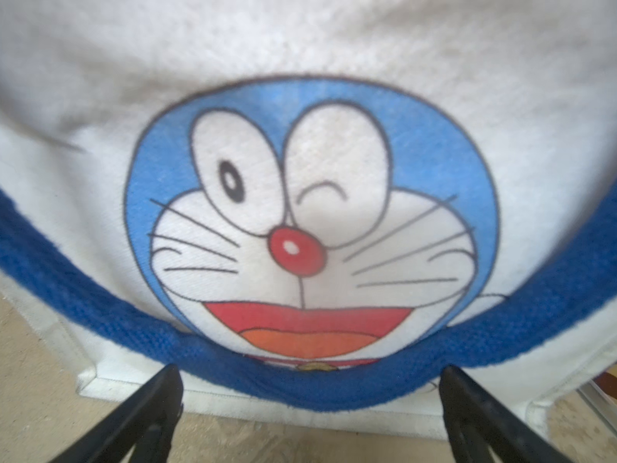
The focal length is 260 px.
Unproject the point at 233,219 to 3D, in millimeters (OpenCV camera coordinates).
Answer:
(-24, -4, 83)

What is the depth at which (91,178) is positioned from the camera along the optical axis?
0.08 metres

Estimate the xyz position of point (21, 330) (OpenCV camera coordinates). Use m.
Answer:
(-0.236, 0.076, 0.214)

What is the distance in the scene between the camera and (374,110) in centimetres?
6.3

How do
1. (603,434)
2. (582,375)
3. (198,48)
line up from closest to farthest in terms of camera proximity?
(198,48) < (582,375) < (603,434)

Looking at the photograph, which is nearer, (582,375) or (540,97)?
(540,97)

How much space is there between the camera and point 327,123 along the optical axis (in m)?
0.07

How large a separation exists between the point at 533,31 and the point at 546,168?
0.03m

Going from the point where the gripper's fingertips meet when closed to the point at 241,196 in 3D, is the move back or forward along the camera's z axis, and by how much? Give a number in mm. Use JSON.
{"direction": "back", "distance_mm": 18}

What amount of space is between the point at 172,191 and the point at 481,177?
0.289 feet

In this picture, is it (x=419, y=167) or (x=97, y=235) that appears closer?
(x=419, y=167)

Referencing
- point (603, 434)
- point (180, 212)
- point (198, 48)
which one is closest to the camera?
point (198, 48)

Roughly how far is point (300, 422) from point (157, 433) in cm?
11.6

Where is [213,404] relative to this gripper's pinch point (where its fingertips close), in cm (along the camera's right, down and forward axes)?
(-6.5, 5.9, 8.1)

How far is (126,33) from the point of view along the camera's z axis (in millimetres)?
56

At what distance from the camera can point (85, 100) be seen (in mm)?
64

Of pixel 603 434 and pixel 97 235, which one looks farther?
pixel 603 434

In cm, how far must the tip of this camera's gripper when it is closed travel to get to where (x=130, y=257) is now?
7.9

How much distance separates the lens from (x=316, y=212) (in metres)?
0.08

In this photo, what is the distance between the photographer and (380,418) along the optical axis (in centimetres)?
17.5

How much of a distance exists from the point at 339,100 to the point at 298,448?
18.7cm

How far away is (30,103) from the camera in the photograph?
0.06 meters

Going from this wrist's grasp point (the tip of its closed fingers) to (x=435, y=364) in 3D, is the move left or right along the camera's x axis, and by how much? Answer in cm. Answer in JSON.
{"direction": "right", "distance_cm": 5.7}

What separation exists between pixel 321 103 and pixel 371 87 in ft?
0.04

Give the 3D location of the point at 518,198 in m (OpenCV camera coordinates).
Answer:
(0.060, -0.009, 0.073)

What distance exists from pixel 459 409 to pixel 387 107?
88mm

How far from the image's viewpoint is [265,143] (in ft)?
0.22
